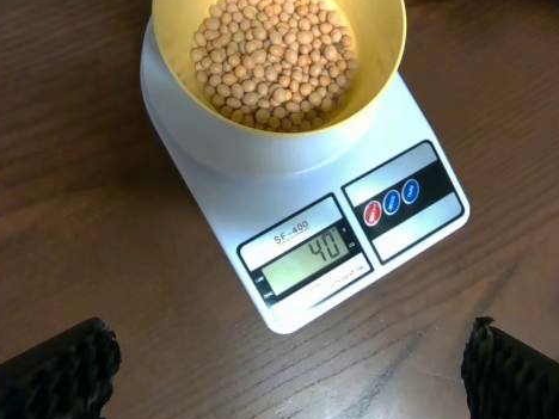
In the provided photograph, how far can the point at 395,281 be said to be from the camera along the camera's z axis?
25.5 cm

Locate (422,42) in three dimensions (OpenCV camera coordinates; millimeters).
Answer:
(104, -122, 277)

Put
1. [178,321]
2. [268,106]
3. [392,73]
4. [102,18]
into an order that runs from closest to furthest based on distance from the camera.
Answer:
[392,73] → [268,106] → [178,321] → [102,18]

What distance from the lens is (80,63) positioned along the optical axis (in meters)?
0.257

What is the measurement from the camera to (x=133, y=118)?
25.5 centimetres

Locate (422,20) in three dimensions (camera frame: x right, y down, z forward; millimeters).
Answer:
(105, -139, 280)

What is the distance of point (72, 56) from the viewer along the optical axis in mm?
257

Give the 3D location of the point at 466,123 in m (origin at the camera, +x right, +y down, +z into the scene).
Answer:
(0.135, -0.062, 0.272)

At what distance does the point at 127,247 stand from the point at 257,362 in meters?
0.108

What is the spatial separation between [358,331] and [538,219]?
153 millimetres

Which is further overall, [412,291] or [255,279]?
[412,291]

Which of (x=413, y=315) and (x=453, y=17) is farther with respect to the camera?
(x=453, y=17)

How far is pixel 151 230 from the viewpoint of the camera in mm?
247

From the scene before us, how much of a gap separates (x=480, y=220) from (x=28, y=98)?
31.1cm

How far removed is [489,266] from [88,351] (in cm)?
25.5

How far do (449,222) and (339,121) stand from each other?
11.4 centimetres

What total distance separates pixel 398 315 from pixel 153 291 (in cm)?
15.7

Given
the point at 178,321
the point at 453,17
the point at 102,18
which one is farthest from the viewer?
the point at 453,17

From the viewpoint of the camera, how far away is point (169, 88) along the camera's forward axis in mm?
213

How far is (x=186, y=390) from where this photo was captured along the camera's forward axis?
0.237m

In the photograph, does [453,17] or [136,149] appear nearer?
[136,149]

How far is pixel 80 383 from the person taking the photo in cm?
8.7

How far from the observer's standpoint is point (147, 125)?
25.5 centimetres
